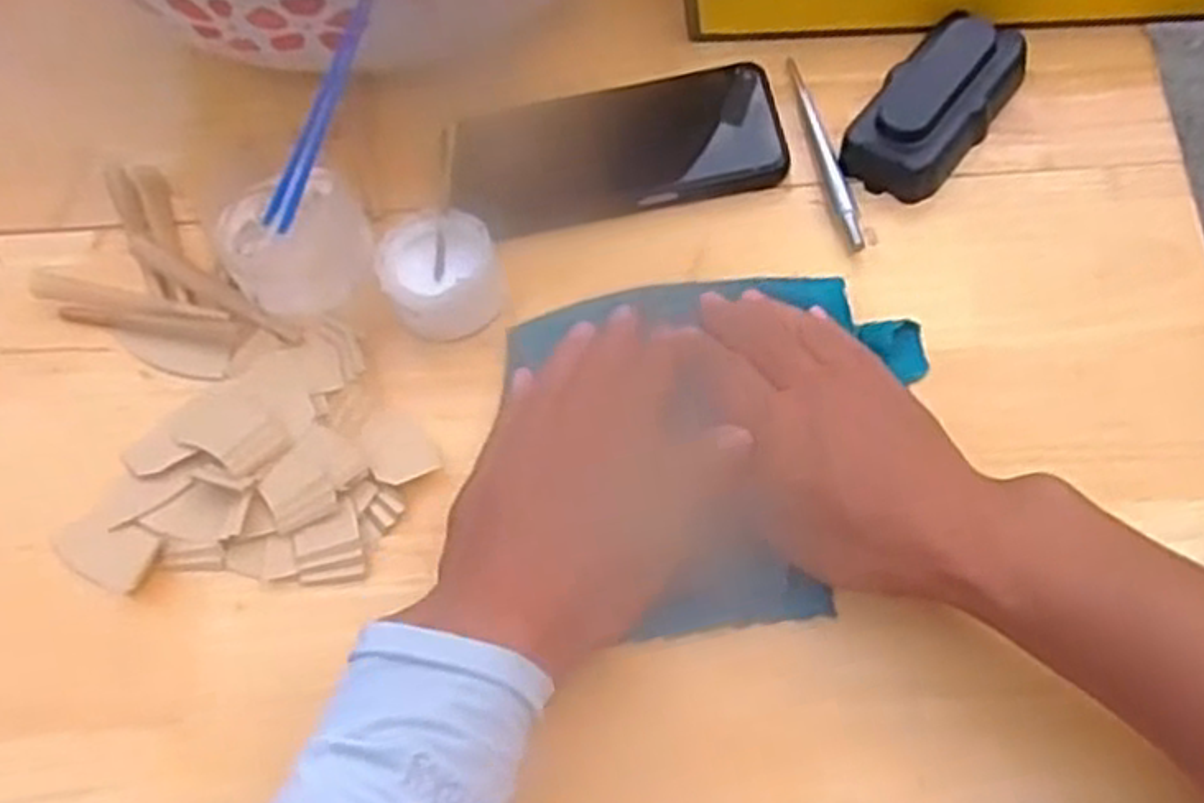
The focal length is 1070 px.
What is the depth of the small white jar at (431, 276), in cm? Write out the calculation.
Opposite edges: (447, 210), (447, 343)
Actual size parallel to the image plane ≈ 5.9 cm
Size in the image = 343 - 210 = 133 px
Depth = focal length · actual size / size in the image = 1070 · 5.9 / 133 = 47.5 cm
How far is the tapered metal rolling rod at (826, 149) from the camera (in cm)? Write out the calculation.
Opposite edges: (789, 60), (860, 252)
Actual size parallel to the image plane ≈ 9.9 cm
Size in the image = √((860 - 789)² + (252 - 60)²) = 205 px
Depth = focal length · actual size / size in the image = 1070 · 9.9 / 205 = 51.7 cm
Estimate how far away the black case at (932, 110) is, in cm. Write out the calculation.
Opposite edges: (995, 24), (869, 192)
Actual size parallel to the image plane ≈ 10.0 cm
Size in the image = √((995 - 869)² + (192 - 24)²) = 210 px
Depth = focal length · actual size / size in the image = 1070 · 10.0 / 210 = 51.0 cm
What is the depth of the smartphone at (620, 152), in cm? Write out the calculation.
Opposite edges: (450, 186), (781, 122)
Actual size parallel to the image plane ≈ 16.7 cm
Size in the image = √((781 - 450)² + (186 - 122)²) = 337 px
Depth = focal length · actual size / size in the image = 1070 · 16.7 / 337 = 53.0 cm
